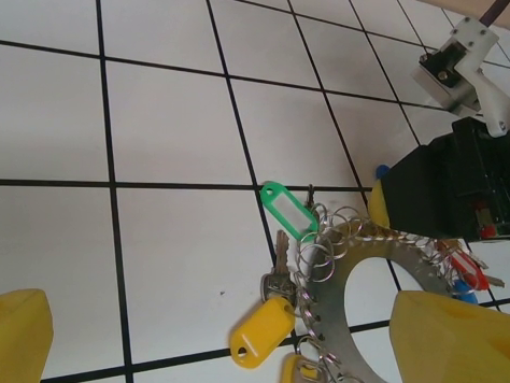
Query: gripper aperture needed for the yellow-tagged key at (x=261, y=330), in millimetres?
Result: Around 25 mm.
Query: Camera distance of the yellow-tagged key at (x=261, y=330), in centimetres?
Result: Around 23.9 cm.
